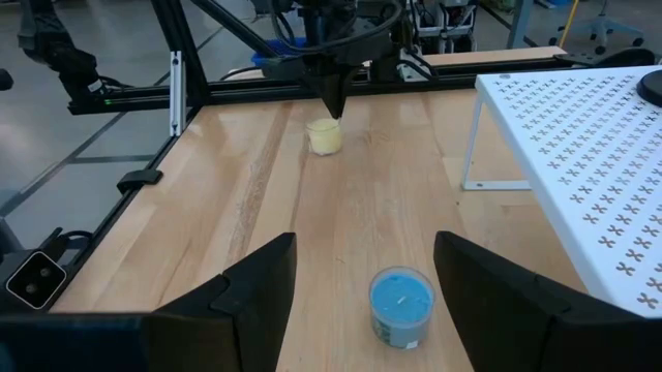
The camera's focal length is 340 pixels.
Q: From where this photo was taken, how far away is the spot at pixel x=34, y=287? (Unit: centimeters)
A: About 31.7 centimeters.
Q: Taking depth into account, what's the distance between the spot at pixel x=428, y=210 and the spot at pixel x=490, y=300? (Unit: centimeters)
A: About 32.0 centimeters.
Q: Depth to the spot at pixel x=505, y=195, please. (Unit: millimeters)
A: About 391 millimeters.
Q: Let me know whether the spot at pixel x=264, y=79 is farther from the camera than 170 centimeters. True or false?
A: False.
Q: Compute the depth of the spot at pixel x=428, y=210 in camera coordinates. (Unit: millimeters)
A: About 386 millimeters.
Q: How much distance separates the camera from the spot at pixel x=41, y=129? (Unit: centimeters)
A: About 264.7 centimeters.
